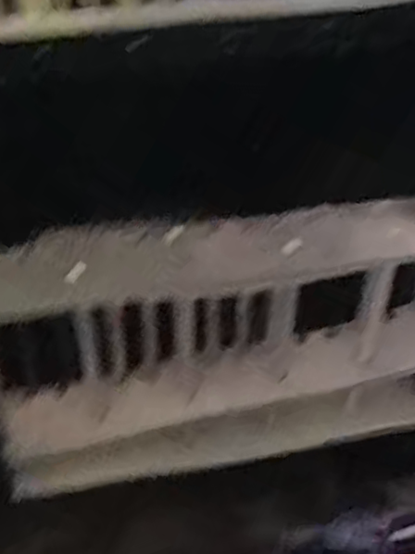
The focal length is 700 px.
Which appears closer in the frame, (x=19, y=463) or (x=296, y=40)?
(x=19, y=463)

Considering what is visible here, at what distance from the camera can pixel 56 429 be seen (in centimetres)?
59.9

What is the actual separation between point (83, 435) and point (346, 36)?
424mm

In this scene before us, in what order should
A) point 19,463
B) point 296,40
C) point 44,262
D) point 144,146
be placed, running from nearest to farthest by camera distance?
point 44,262
point 19,463
point 296,40
point 144,146

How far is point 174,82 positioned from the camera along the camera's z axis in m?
0.698

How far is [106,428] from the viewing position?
604 mm

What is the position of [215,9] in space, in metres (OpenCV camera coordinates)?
(0.005, -0.215, 0.622)

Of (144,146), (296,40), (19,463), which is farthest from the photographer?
(144,146)

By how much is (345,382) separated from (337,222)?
0.151 m

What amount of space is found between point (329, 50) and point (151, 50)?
0.162 metres

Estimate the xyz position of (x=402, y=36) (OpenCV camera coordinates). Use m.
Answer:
(0.176, -0.214, 0.695)

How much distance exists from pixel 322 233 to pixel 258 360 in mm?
132

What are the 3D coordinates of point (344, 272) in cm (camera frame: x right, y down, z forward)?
(10.1, -0.2, 53.7)

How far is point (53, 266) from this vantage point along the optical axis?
20.22 inches

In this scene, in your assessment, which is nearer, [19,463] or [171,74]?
[19,463]

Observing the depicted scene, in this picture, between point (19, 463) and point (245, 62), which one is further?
point (245, 62)

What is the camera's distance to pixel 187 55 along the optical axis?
660 millimetres

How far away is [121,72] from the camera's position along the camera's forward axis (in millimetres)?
700

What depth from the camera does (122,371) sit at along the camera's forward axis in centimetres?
61.0

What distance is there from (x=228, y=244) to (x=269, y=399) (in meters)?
0.154

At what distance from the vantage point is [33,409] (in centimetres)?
60.0

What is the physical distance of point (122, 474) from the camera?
628 millimetres

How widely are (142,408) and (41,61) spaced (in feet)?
1.156
